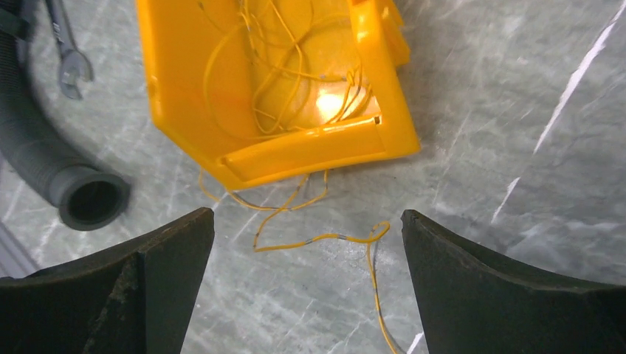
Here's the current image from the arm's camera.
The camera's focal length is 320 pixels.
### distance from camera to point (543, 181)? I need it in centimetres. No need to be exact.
Point (543, 181) sits about 16cm away.

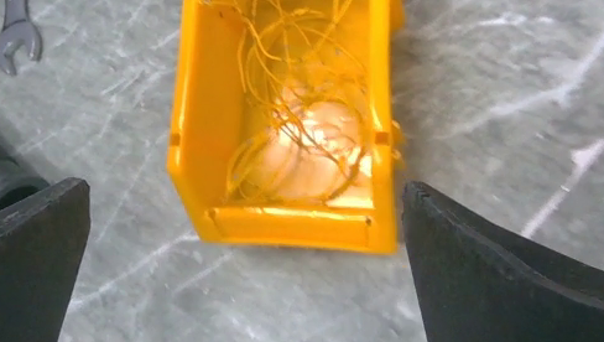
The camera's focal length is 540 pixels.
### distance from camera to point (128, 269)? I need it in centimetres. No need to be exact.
Point (128, 269) sits about 38cm away.

